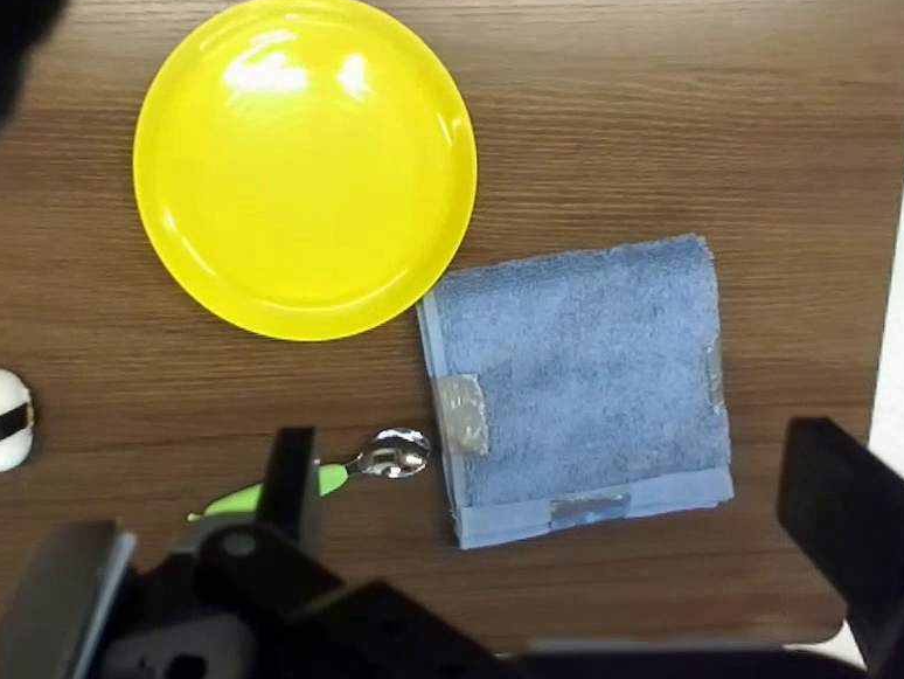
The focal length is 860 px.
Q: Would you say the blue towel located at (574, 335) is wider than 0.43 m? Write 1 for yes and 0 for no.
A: 0
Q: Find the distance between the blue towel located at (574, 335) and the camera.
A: 0.508 m
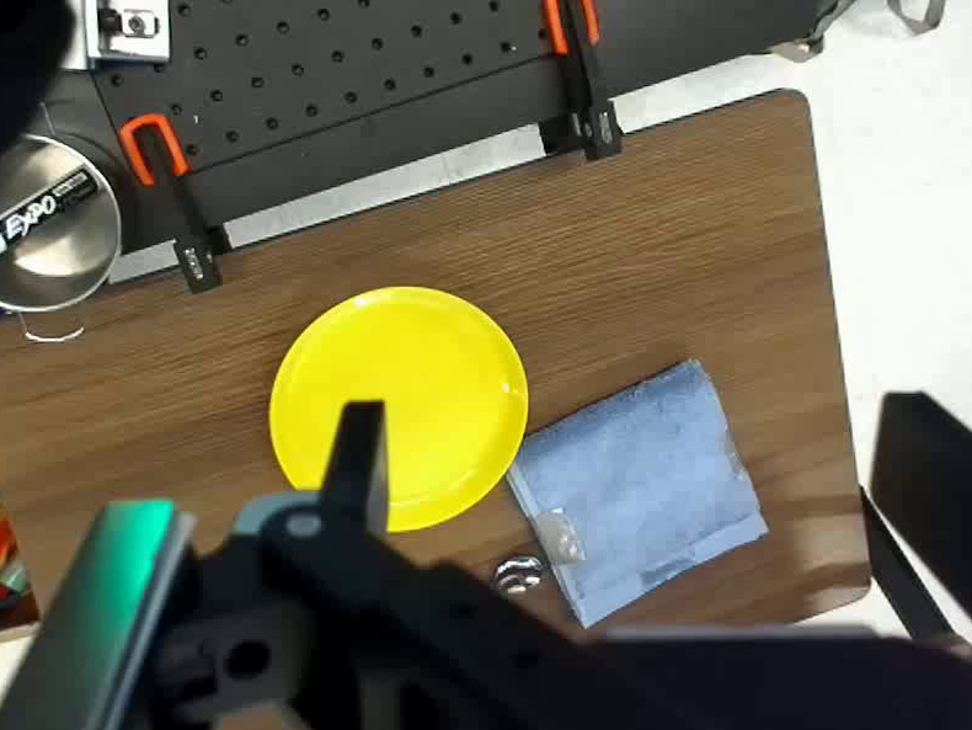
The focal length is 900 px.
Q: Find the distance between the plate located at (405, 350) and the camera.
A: 0.653 m
